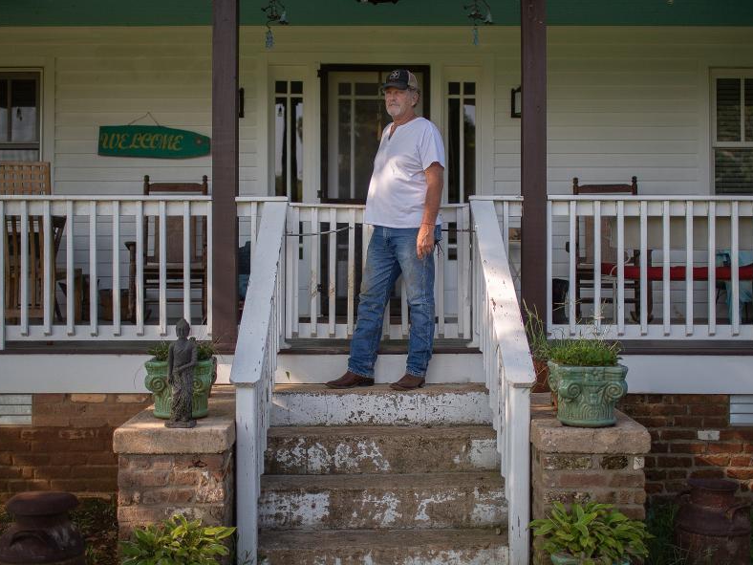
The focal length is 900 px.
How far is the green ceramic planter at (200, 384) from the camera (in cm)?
417.2
